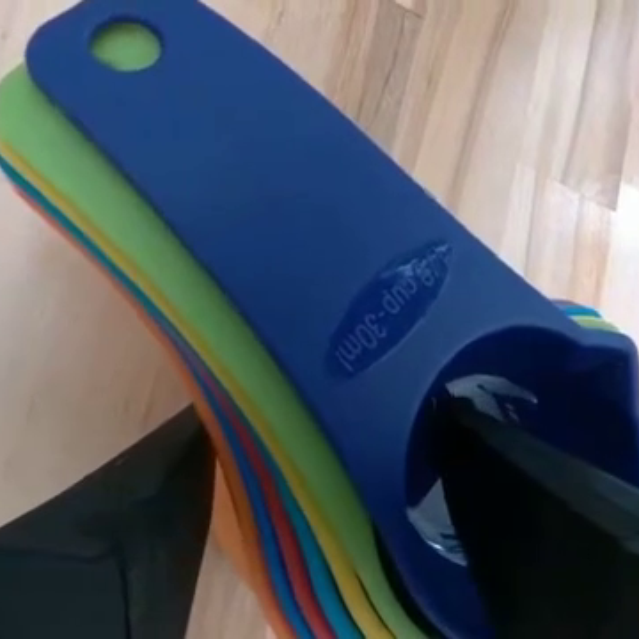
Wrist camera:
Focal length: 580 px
Suppose the measuring cups at pixel x=300, y=320 is to be moved into the handles at pixel x=178, y=123's column of the photo. Is the needed shift toward the right?
Answer: no
After rotating the frame by 180°, which direction from the measuring cups at pixel x=300, y=320, left or right, would you look to find the handles at pixel x=178, y=123?
Answer: right
